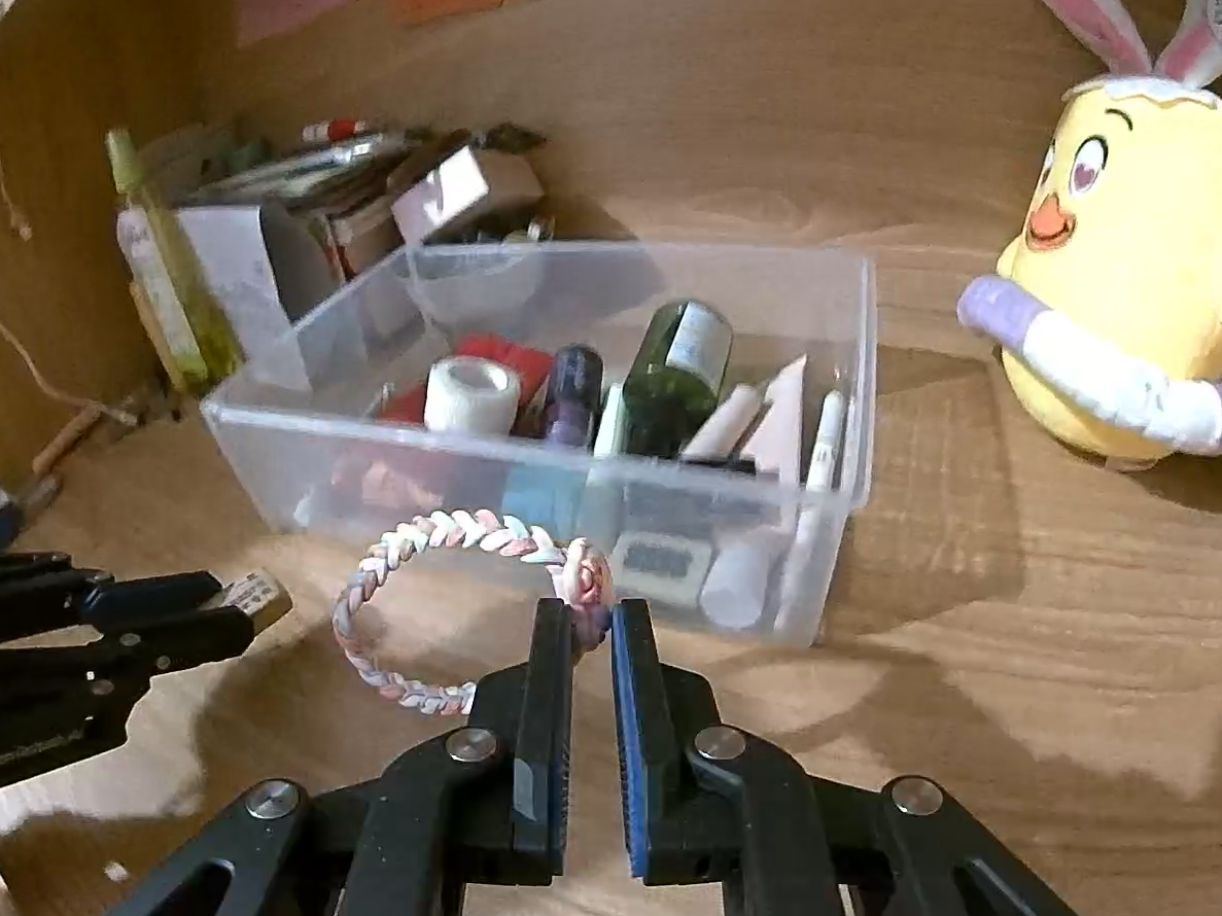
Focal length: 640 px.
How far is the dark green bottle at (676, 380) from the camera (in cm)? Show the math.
Real size ≈ 3.8 cm
Opposite edges: (631, 369), (718, 391)
Size in the image = √((718 - 631)² + (391 - 369)²) = 90 px
Depth = focal length × real size / size in the image = 640 × 3.8 / 90 = 27.0 cm
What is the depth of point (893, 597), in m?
0.207
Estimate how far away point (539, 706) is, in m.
0.086
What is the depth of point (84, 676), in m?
0.130
